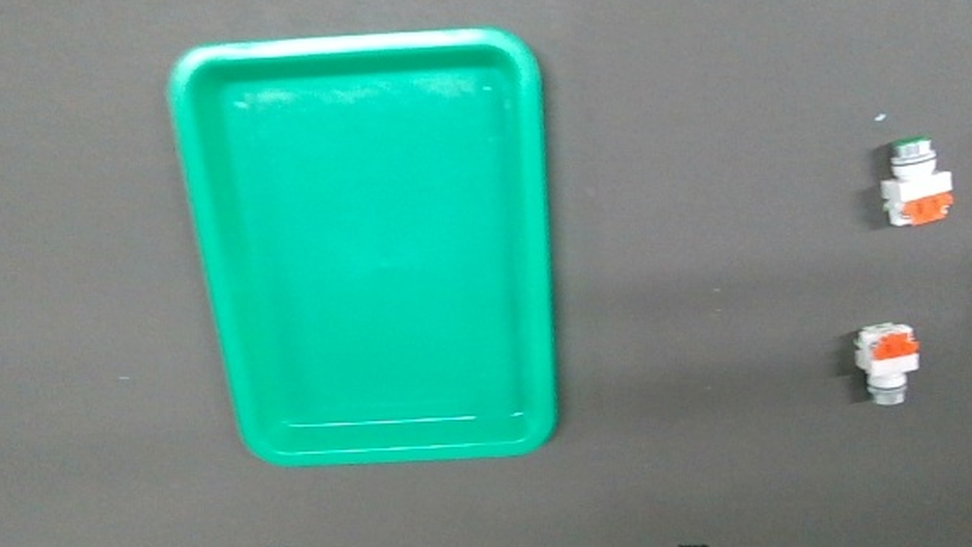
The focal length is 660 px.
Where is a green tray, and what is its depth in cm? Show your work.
Location: (366, 172)
Endpoints: (353, 36), (374, 460)
Size in the image = √((374 - 353)² + (460 - 36)²) = 425 px
True size ≈ 33.3 cm
Depth = focal length × true size / size in the image = 660 × 33.3 / 425 = 51.7 cm
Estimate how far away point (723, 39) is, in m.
0.48
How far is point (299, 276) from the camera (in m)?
0.53
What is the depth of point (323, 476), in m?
0.59
